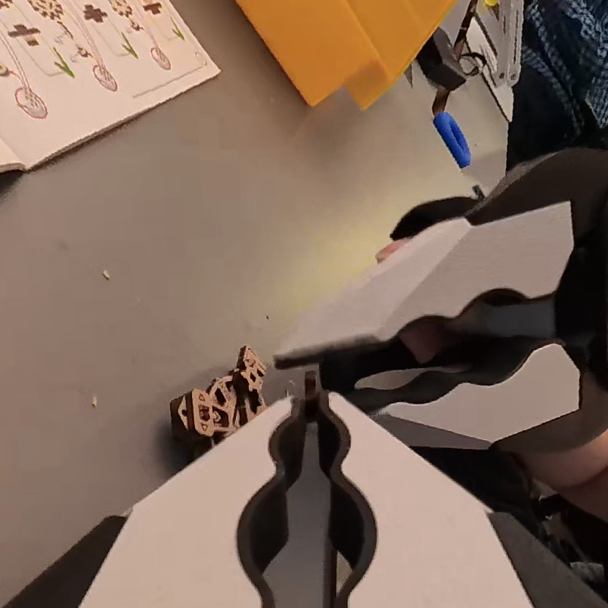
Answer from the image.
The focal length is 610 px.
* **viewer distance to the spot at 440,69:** 34 in
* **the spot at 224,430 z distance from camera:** 7 in
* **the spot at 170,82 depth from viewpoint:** 11 in
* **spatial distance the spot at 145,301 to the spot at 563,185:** 5 in
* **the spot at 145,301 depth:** 8 in
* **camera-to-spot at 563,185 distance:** 8 in
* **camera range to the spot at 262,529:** 4 in
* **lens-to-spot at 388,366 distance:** 10 in
